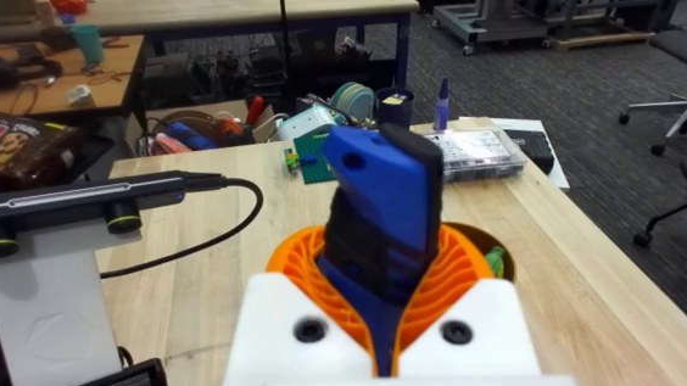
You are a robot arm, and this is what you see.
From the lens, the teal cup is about 125.8 cm away.
